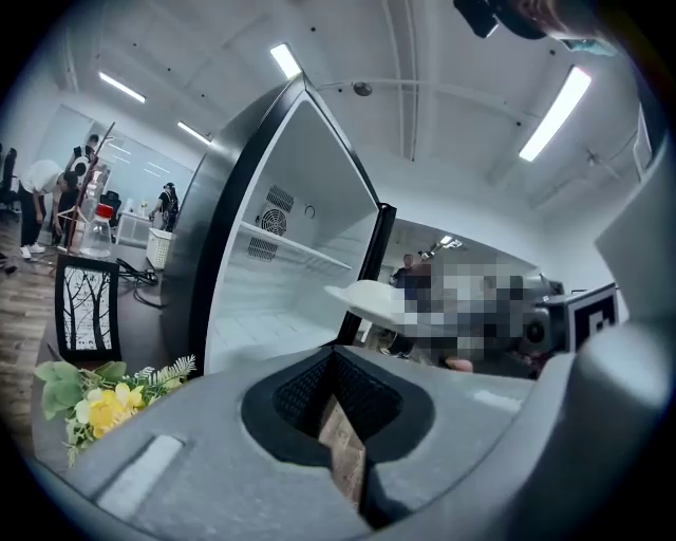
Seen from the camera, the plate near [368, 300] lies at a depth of 17.7 centimeters.
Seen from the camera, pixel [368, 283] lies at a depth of 20.3 centimeters.
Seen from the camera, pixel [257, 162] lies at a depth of 14.4 centimeters.
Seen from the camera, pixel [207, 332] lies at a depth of 14.4 centimeters.
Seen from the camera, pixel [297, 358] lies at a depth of 8.7 centimeters.
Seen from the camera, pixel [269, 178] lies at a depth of 36.2 centimeters.
